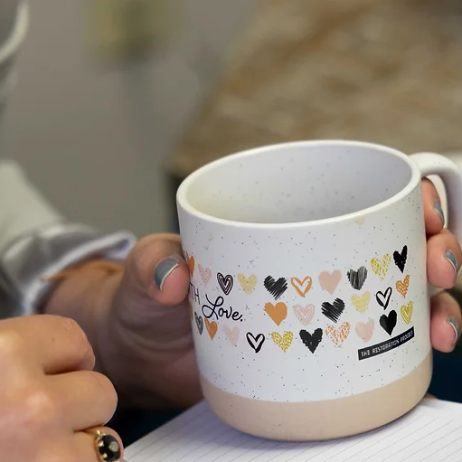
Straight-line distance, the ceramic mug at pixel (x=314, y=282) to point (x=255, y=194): 67 mm.
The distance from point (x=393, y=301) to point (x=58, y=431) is 116 mm.
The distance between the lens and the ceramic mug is 594 mm.
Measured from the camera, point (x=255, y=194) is 648 mm away.
